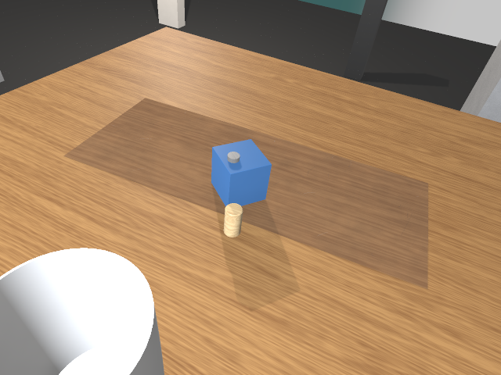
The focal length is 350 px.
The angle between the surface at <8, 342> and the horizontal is 89°.
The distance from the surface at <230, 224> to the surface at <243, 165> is 9.4 centimetres.
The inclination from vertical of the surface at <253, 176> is 0°.
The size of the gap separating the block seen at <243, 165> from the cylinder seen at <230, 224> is 3.1 centimetres.
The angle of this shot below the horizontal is 42°.
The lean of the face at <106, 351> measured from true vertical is 90°.
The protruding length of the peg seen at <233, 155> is 0.8 centimetres.
